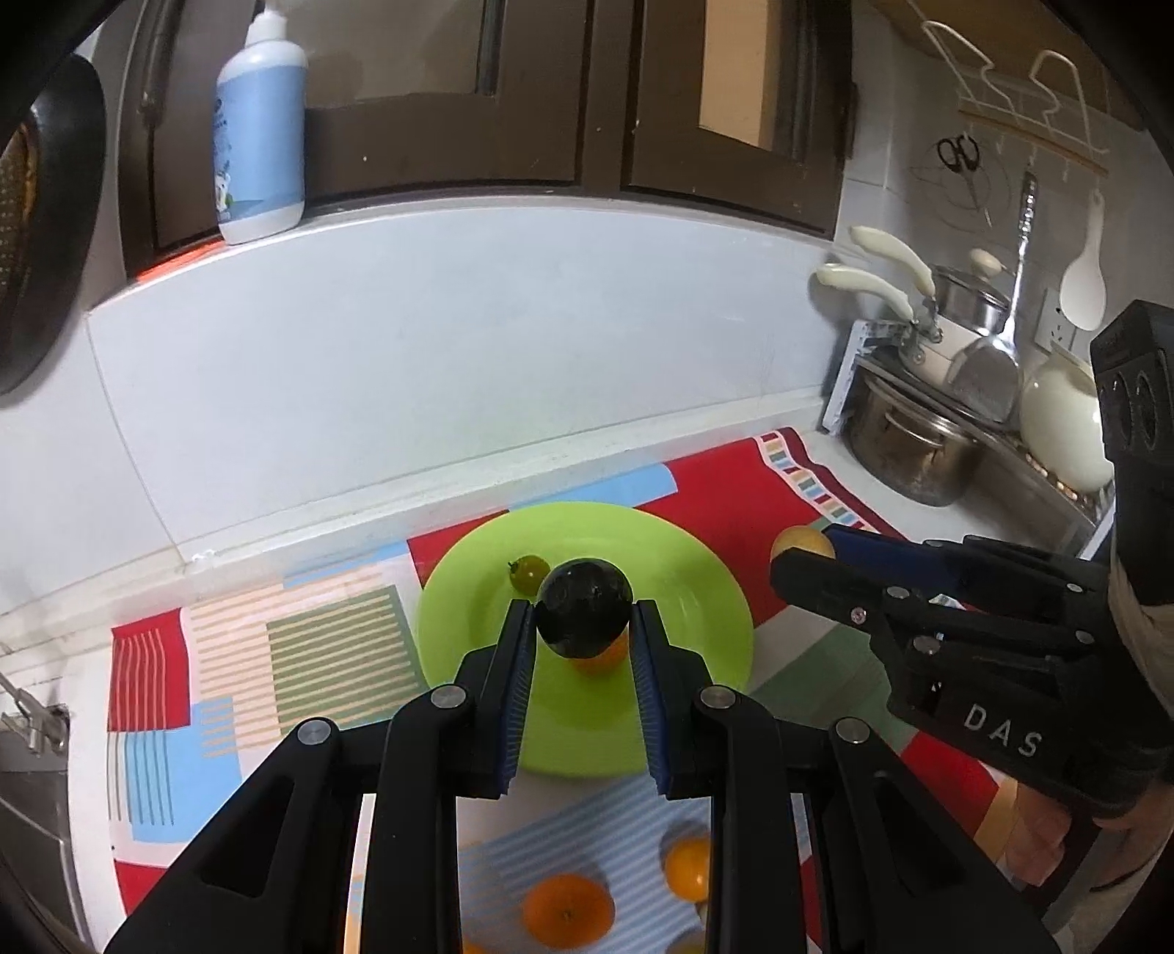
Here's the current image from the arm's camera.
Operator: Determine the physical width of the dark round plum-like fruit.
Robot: ~1.0 in
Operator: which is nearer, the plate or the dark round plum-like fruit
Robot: the dark round plum-like fruit
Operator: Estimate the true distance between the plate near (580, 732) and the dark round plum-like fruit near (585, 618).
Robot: ~5.9 in
